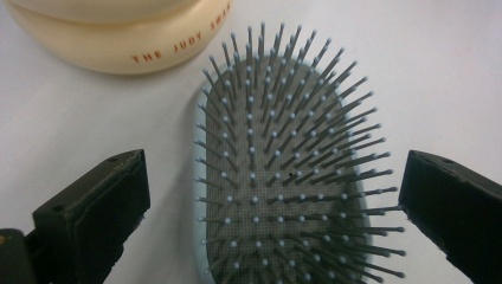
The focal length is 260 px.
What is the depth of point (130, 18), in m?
0.089
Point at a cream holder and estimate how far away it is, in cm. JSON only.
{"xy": [118, 36], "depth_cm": 9.7}
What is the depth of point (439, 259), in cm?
11.9
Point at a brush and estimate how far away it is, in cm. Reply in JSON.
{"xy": [284, 178], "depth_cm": 9.6}
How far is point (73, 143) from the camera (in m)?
0.115
